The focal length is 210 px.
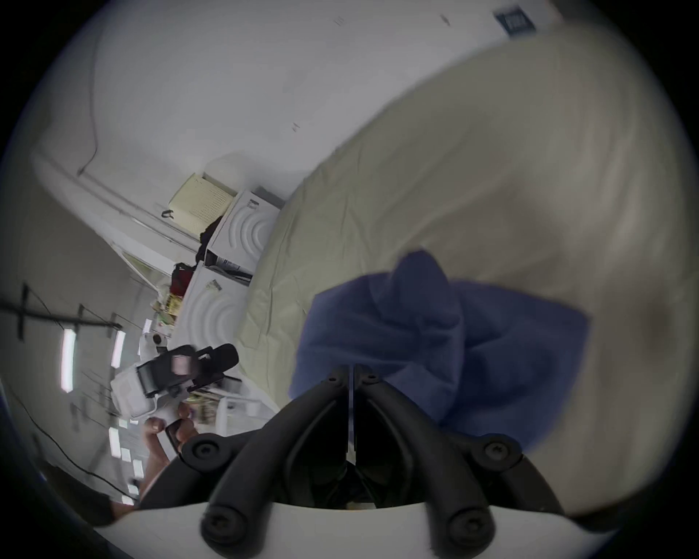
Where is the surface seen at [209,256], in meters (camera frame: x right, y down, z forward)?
(-0.882, -0.146, 1.106)

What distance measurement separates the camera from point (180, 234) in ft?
5.315

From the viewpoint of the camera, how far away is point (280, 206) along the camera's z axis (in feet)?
5.328

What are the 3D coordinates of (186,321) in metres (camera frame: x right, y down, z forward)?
(-0.910, 0.234, 0.907)

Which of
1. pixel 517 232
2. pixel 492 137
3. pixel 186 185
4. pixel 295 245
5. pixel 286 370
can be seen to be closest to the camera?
pixel 517 232

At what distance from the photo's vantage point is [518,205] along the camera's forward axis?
0.470ft

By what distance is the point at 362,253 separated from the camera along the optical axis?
1.017ft

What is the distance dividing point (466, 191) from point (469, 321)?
0.505 feet

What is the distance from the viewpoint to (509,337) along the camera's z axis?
0.363ft

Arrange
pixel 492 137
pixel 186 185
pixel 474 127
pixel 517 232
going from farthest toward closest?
pixel 186 185
pixel 474 127
pixel 492 137
pixel 517 232

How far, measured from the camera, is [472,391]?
11.4cm

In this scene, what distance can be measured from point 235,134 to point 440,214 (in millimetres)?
1466

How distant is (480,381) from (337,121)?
1213 millimetres

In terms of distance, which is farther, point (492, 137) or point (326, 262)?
point (326, 262)

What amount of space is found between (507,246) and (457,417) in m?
0.142

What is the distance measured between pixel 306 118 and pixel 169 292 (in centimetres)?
128.7

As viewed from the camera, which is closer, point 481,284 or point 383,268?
point 481,284

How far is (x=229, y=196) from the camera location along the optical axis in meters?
1.439

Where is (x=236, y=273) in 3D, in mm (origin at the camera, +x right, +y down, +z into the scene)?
(-742, -42, 1223)

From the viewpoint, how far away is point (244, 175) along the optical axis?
1.355 metres

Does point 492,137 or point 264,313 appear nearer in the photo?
point 492,137

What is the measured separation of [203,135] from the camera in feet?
3.268

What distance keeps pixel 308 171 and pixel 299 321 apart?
1.194m
